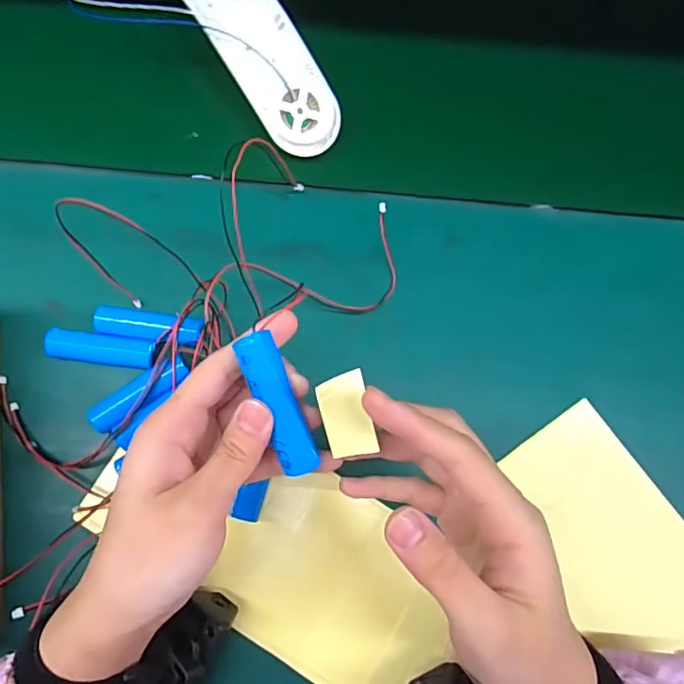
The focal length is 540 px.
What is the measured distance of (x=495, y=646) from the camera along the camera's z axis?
0.20 meters

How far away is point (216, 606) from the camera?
0.28 meters

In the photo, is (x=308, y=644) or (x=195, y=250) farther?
(x=195, y=250)

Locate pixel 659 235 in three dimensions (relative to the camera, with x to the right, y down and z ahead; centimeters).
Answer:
(22.5, -7.4, 40.9)

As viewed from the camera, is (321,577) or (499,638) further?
(321,577)

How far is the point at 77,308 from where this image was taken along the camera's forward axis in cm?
34.7

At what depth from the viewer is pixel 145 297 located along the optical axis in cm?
35.4

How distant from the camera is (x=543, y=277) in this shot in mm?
395

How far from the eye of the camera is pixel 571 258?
15.68 inches

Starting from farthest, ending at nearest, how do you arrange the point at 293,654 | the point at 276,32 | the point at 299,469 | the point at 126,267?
the point at 276,32
the point at 126,267
the point at 293,654
the point at 299,469

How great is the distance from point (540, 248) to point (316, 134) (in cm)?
17.5

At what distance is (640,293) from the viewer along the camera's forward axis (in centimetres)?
39.6

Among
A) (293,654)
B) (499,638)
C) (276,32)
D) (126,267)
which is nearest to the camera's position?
(499,638)

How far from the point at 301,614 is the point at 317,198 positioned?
270 mm

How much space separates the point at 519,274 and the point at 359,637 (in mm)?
264

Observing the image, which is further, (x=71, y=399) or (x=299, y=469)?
(x=71, y=399)

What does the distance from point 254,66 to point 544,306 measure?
0.847ft

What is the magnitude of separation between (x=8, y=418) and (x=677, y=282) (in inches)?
18.06

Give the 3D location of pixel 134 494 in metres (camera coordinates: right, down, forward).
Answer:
(-0.085, 0.063, 0.211)

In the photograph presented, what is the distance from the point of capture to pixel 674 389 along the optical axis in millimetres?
377

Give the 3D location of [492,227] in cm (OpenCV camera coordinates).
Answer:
(10.3, -7.8, 39.1)

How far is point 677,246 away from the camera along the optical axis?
0.41 meters
